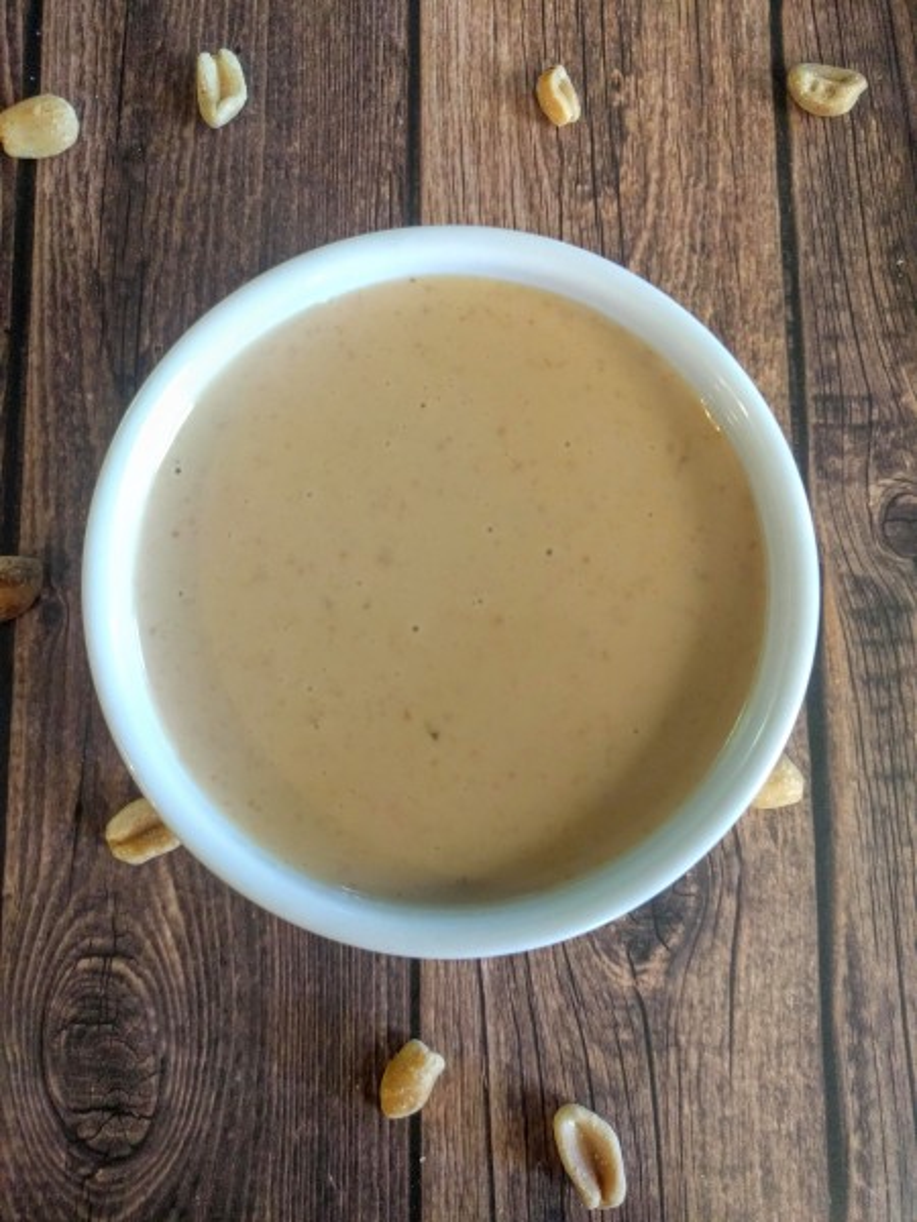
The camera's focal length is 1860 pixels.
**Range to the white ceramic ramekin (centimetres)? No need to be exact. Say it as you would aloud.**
twenty-five centimetres

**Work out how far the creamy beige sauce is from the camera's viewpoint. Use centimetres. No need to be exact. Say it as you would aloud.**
twenty-five centimetres

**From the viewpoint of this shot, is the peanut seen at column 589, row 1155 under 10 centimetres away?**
no

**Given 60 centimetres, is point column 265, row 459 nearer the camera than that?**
yes

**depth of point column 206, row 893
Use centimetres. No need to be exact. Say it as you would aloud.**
twenty-seven centimetres

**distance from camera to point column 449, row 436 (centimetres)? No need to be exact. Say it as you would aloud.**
twenty-five centimetres

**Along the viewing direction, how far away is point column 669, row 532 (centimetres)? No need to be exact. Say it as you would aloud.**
twenty-five centimetres

